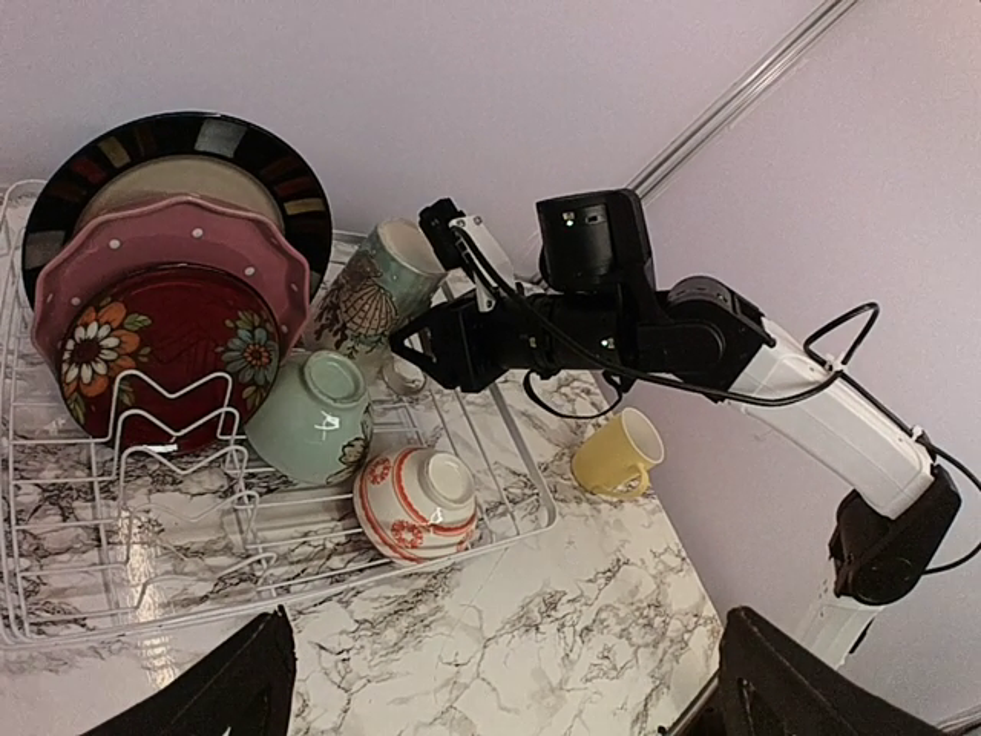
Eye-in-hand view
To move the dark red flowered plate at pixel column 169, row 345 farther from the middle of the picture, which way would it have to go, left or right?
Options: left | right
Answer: left
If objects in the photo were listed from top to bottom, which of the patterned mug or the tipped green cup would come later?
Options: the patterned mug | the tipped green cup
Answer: the tipped green cup
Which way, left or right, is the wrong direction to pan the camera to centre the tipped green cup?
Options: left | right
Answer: right
